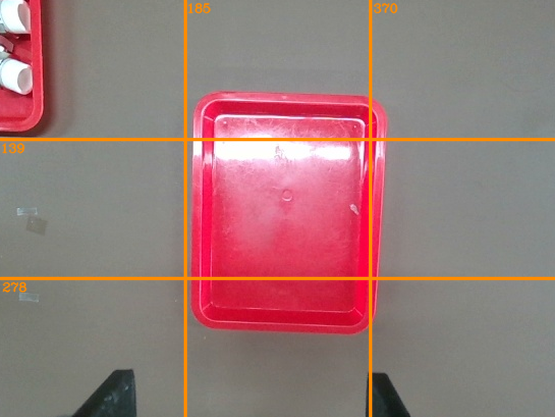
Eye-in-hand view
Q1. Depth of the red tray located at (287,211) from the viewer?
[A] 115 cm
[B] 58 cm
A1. B

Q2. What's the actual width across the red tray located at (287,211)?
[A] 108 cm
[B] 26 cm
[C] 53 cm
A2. B

